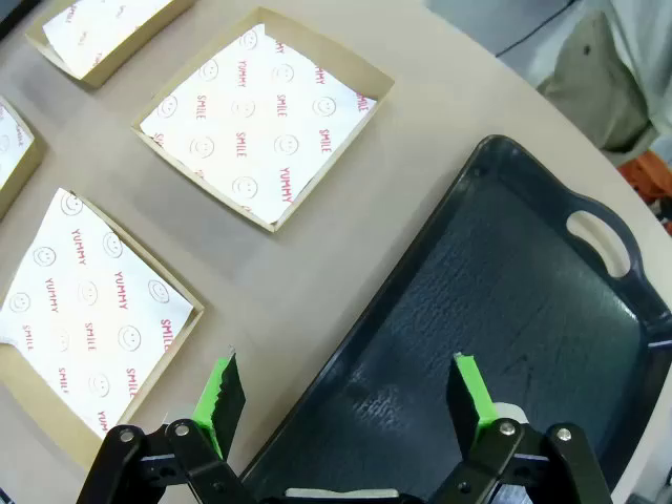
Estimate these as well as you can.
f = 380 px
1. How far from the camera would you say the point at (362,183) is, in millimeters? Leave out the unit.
269
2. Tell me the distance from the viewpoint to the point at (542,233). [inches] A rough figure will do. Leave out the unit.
11
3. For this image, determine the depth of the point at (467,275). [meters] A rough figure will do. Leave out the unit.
0.26
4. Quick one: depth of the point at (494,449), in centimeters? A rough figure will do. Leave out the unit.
8
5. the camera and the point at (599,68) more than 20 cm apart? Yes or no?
Yes
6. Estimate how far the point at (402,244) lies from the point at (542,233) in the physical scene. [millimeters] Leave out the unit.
122
